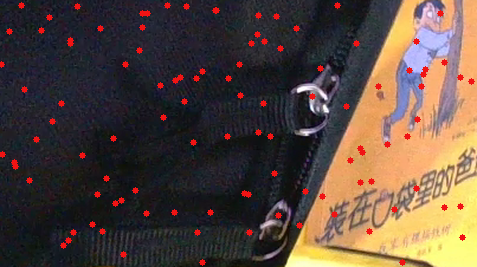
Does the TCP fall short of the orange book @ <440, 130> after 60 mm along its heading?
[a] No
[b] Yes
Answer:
b
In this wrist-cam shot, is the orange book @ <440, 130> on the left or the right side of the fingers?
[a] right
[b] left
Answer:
a
